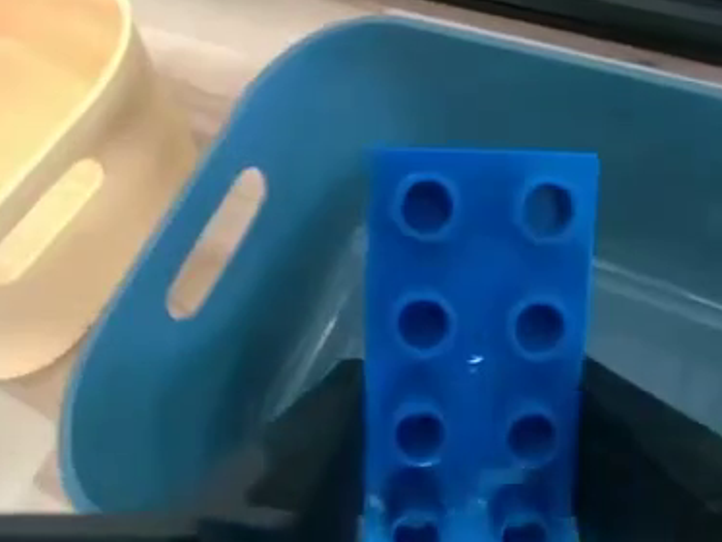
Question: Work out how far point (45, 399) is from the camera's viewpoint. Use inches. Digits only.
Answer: 9.7

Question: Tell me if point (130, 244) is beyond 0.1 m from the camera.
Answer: yes

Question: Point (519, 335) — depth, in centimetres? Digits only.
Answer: 8.6

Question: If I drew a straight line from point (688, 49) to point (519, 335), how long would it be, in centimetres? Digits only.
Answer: 20.2

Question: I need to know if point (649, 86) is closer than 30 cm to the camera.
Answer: yes

